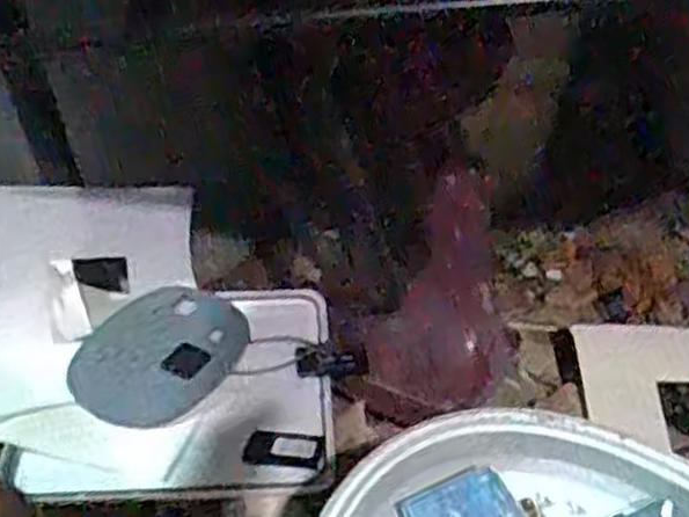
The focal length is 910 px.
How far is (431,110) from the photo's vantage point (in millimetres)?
1049

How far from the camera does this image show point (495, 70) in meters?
1.027

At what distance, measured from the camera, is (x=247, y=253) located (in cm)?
120.4

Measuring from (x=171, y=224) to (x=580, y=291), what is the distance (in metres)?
0.544

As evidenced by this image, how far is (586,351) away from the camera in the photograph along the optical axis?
1018 mm

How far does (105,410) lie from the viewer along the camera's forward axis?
0.883 m

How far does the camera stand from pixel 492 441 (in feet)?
1.594

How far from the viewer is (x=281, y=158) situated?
3.540ft

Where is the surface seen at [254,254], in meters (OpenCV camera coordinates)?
(-0.120, -0.005, 1.211)

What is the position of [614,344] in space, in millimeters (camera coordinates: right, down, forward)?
(307, 98, 1019)

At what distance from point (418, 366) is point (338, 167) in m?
0.288

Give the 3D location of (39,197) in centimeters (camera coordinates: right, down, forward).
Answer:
(-30.4, -6.1, 91.8)

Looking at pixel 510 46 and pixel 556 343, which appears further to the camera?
pixel 556 343

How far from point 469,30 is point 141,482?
0.564 meters

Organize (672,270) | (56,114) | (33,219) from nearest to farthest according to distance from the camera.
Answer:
(56,114) < (33,219) < (672,270)

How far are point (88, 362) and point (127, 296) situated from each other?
0.112 m

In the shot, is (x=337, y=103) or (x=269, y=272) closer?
(x=337, y=103)

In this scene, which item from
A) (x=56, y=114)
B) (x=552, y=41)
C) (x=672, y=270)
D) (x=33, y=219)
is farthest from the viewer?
(x=672, y=270)

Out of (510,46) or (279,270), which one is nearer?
(510,46)

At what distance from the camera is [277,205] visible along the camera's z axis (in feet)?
3.766

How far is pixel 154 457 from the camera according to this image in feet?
2.772

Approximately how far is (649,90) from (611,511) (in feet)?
2.563

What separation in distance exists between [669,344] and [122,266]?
2.013 ft
